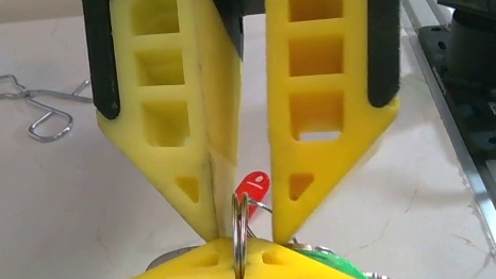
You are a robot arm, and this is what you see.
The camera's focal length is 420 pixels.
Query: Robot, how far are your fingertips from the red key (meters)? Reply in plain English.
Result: Close to 0.214 metres.
